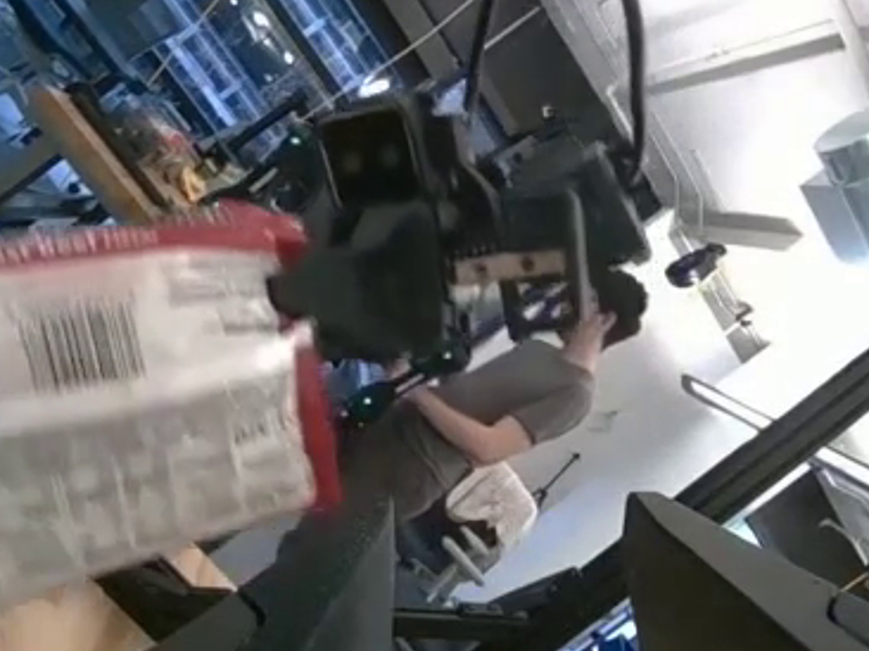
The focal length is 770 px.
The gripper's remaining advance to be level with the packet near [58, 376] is 0.111m.
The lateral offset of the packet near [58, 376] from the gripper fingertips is 0.123m left.
